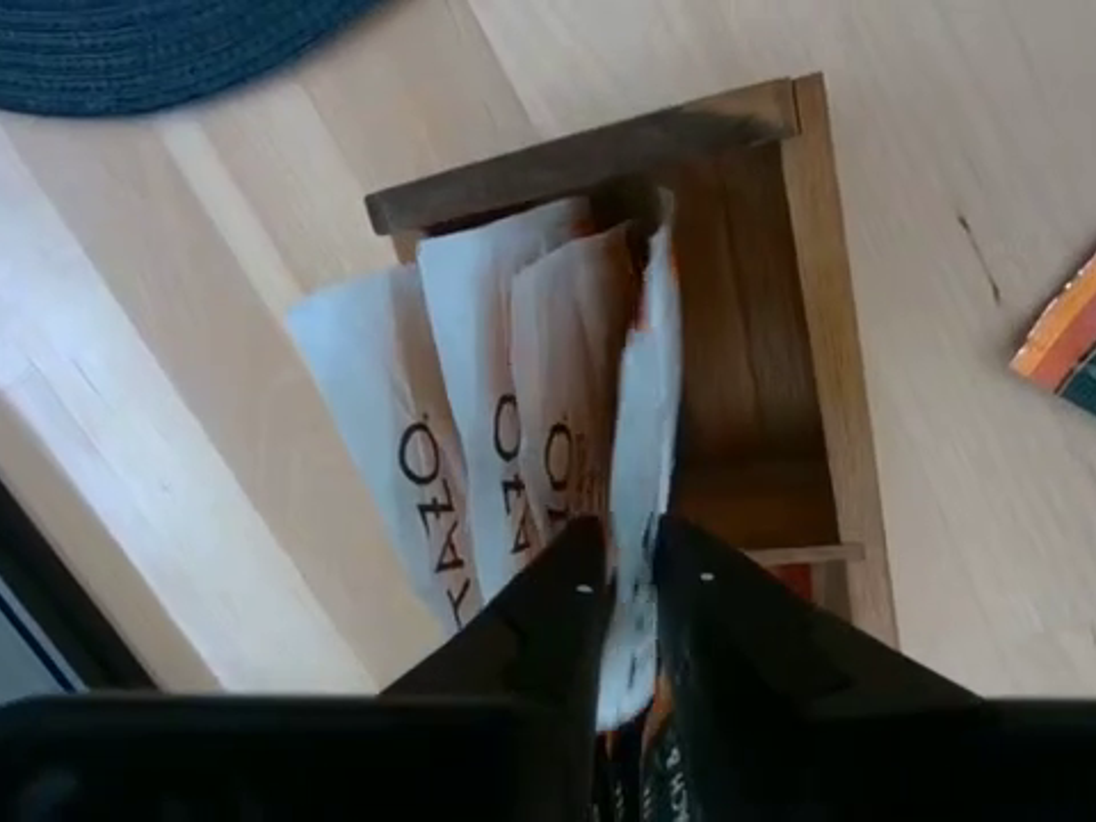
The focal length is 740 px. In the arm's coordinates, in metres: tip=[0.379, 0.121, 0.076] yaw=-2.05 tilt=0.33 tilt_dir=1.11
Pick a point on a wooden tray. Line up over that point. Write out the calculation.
Wooden tray: at (777, 455)
Going straight down, the gripper lands at: (713, 394)
Offset right in the image ≈ 0.016 m
Offset up in the image ≈ -0.014 m
Image right, in the arm's axes = (cos(yaw), sin(yaw)) = (cos(-2.05), sin(-2.05)) = (-0.461, -0.887)
Image up, in the arm's axes = (-sin(yaw), cos(yaw)) = (0.887, -0.461)
Move = offset right × image right + offset up × image up = 0.016 × (-0.461, -0.887) + (-0.014) × (0.887, -0.461) = (-0.020, -0.008) m
Goal = tip + move = (0.379, 0.121) + (-0.020, -0.008) = (0.359, 0.113) m
Length of the move = √((-0.020)² + (-0.008)²) = 0.022 m
Lined up to begin with (within 0.02 m)? 0.022 ≥ 0.02, so no
